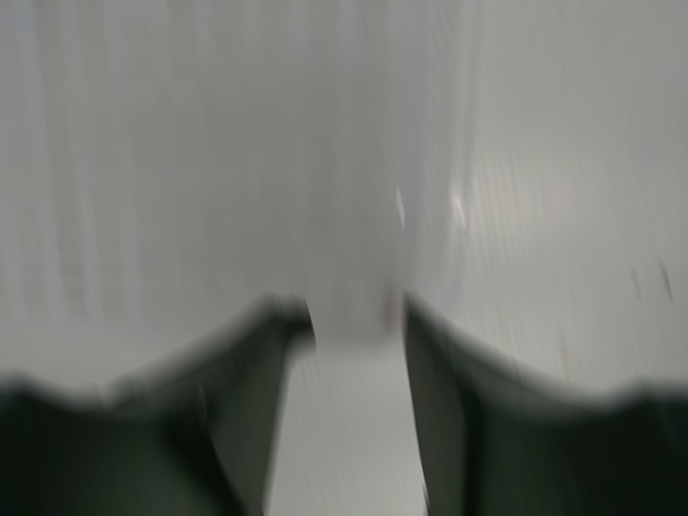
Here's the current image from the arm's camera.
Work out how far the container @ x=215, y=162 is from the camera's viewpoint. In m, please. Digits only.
0.237
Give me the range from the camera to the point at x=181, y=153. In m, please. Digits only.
0.238
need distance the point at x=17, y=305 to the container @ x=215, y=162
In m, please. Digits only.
0.164
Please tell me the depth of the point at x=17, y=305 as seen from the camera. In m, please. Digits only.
0.268
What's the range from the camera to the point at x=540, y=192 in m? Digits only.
0.234
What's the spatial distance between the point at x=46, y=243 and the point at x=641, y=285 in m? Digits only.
0.353
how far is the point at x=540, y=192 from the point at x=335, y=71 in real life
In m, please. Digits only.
0.130
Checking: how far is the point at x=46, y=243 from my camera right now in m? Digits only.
0.255
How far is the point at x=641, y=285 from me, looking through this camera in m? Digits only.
0.239
